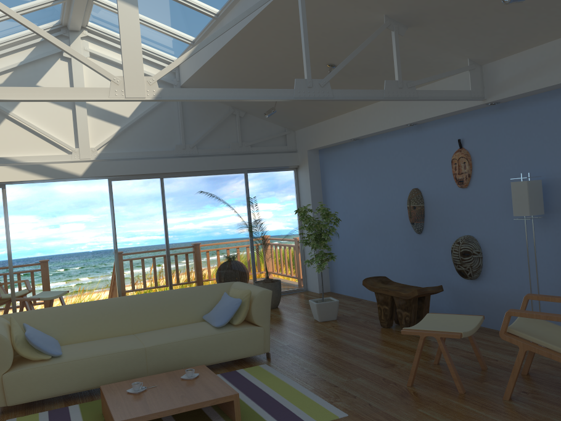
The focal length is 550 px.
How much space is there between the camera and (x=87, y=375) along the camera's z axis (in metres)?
4.37

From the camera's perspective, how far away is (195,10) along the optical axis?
6.05m

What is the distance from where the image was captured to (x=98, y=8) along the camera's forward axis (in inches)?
266

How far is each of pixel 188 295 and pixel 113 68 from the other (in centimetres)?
379

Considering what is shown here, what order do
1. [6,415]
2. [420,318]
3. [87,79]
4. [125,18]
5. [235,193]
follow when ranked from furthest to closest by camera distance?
[235,193] > [87,79] > [420,318] > [6,415] > [125,18]

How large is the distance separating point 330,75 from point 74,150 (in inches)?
169

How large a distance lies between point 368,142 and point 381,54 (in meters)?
1.95

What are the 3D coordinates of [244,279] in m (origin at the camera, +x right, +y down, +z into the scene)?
(-0.55, 1.04, 8.30)

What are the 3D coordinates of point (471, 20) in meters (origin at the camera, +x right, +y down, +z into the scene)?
(1.54, -1.53, 4.41)

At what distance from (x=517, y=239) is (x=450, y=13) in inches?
85.4

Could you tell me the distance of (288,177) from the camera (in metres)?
8.70

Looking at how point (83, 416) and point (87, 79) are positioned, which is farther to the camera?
point (87, 79)

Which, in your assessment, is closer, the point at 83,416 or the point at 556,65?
the point at 83,416

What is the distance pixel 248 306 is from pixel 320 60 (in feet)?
8.96

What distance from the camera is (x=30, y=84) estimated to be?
7146mm

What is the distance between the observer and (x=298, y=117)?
7976 mm

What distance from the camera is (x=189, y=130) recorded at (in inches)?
316

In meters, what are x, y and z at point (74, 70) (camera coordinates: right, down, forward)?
(-2.78, -1.89, 7.31)

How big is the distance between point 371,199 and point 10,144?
4758 mm

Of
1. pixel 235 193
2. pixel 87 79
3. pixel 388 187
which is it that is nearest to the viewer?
pixel 388 187

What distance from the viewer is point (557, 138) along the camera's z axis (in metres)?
4.67

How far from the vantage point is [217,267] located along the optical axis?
320 inches
